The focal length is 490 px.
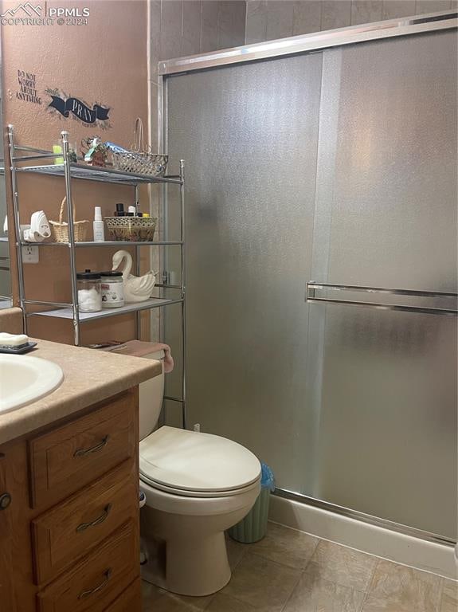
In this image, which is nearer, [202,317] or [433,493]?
[433,493]

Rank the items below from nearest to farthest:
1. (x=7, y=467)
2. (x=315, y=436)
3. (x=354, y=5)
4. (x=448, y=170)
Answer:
(x=7, y=467) → (x=448, y=170) → (x=315, y=436) → (x=354, y=5)

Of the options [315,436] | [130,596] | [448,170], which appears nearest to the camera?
[130,596]

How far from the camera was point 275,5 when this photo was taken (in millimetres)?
2436

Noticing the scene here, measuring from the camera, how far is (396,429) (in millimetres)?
1773

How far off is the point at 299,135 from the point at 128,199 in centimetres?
71

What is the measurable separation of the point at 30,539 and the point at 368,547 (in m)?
1.36

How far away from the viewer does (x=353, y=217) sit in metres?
1.76

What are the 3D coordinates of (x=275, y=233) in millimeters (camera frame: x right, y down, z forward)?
(180, -280, 1917)

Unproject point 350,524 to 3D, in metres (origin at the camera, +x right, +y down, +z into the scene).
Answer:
(0.46, 0.83, 1.88)

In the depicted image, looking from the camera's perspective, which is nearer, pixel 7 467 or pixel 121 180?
pixel 7 467

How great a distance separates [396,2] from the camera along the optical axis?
86.5 inches

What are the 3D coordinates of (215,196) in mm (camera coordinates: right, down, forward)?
(-56, -451, 2029)

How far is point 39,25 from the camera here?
4.89 feet

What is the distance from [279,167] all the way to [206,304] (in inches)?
25.0

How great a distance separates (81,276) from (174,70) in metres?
0.99

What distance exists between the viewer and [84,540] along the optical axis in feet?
3.49

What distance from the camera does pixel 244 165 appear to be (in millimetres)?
1947

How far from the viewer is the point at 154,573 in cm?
173

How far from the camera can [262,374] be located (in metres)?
2.01

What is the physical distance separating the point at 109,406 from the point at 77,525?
9.9 inches

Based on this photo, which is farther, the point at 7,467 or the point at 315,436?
the point at 315,436

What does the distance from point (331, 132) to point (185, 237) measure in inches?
28.9
